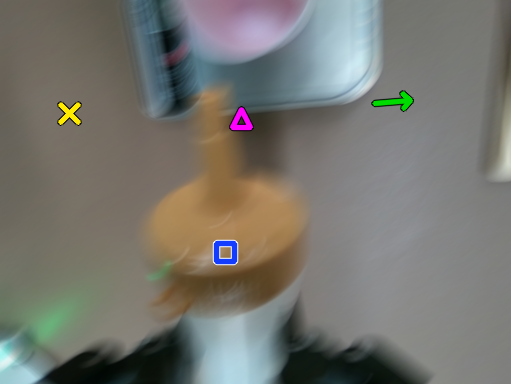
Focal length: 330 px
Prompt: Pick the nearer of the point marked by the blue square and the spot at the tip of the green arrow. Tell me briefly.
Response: Going with the point marked by the blue square.

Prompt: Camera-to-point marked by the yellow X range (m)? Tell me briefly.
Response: Looks like 0.364m.

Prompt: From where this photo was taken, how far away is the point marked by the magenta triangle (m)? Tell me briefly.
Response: About 0.316m.

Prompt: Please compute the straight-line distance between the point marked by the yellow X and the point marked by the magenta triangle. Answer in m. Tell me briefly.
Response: I'd say 0.198m.

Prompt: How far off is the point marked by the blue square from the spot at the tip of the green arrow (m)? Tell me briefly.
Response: Somewhere around 0.248m.

